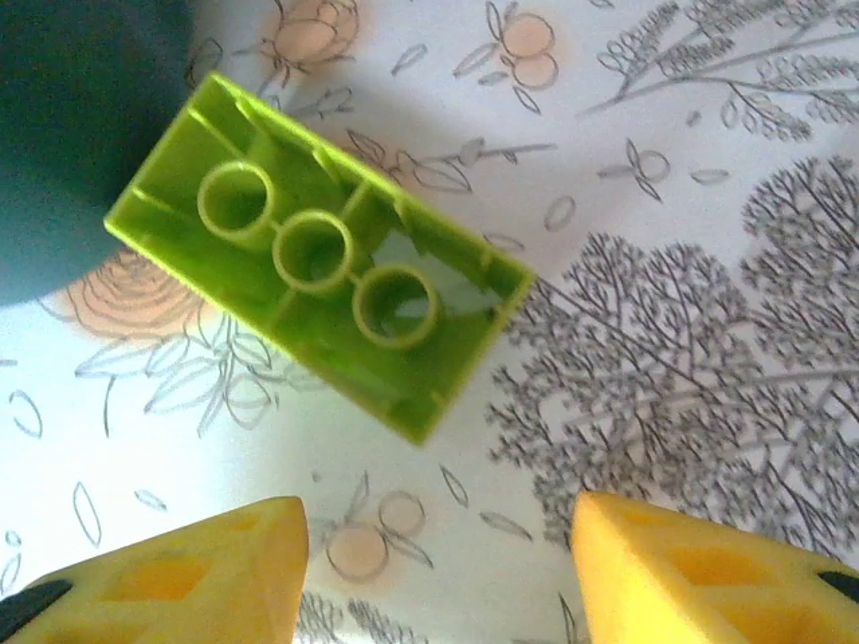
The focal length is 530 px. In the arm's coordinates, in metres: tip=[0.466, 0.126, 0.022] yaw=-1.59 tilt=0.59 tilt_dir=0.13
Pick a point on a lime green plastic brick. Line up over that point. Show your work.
Lime green plastic brick: pixel (326, 258)
Going straight down, the gripper lands at: (442, 515)
Offset right in the picture: about -0.021 m
Offset up in the picture: about 0.050 m
Picture right, in the arm's axes = (cos(yaw), sin(yaw)) = (cos(-1.59), sin(-1.59)) = (-0.019, -1.000)
Picture up, in the arm's axes = (-sin(yaw), cos(yaw)) = (1.000, -0.019)
Move = offset right * picture right + offset up * picture up = -0.021 * (-0.019, -1.000) + 0.050 * (1.000, -0.019) = (0.050, 0.020) m
Target = tip + move = (0.466, 0.126) + (0.050, 0.020) = (0.516, 0.146) m
Length of the move = sqrt(0.050^2 + 0.020^2) = 0.054 m
Lined up before moving (within 0.02 m)? 0.054 >= 0.02, so no
